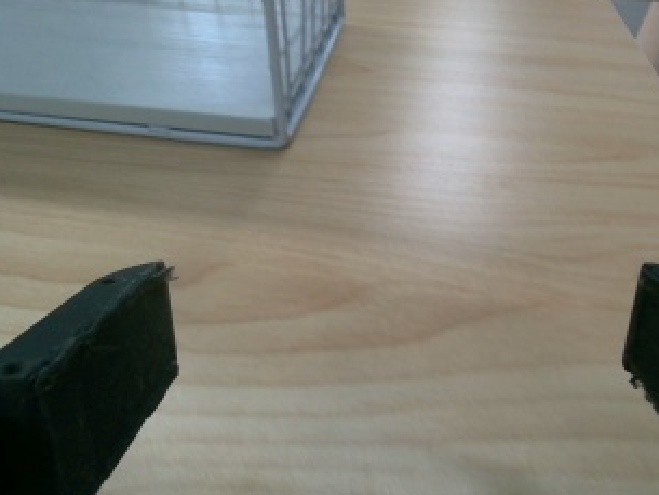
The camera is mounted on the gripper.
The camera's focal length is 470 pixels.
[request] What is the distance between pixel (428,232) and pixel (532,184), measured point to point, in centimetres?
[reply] around 5.8 cm
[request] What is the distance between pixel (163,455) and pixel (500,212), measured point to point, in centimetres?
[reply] around 14.8 cm
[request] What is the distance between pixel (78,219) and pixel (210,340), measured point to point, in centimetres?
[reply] around 8.6 cm
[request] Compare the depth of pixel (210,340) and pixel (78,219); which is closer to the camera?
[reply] pixel (210,340)
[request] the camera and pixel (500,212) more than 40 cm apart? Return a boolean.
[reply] false
